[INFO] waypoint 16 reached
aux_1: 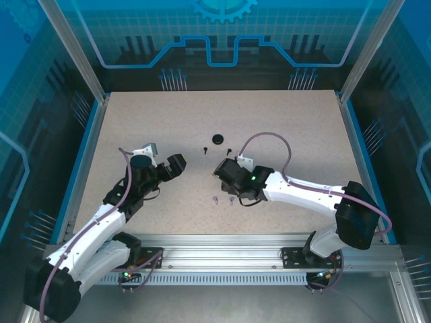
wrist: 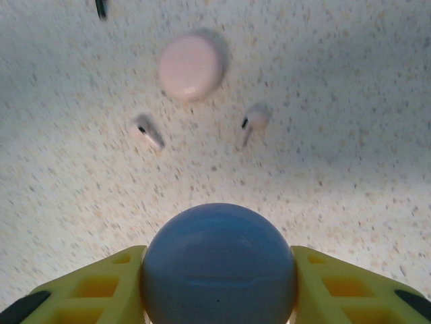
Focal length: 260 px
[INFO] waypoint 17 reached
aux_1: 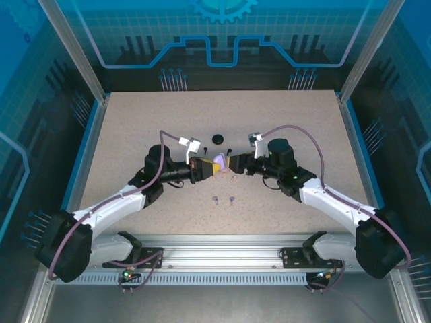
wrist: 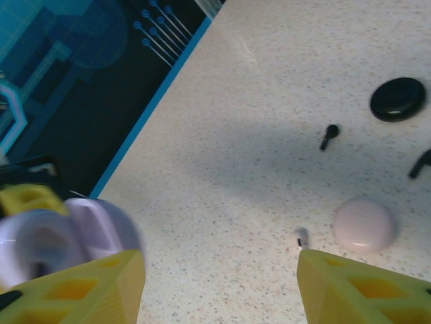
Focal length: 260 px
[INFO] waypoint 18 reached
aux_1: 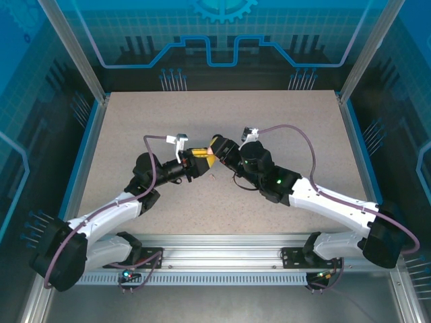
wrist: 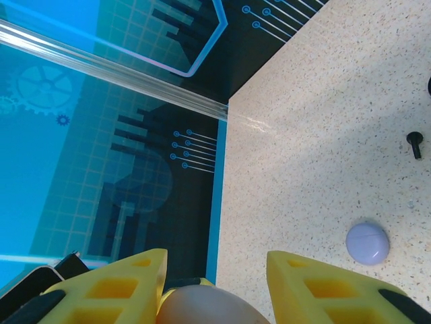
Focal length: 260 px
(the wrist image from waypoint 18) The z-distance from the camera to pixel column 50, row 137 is 0.64 meters.
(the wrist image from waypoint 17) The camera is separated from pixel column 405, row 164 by 0.25 meters.
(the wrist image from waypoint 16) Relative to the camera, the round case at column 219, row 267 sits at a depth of 0.08 meters.
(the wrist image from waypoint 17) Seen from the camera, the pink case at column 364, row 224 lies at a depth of 0.22 meters.
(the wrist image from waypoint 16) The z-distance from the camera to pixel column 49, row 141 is 0.24 meters.
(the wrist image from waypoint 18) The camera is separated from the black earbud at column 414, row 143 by 0.30 meters.
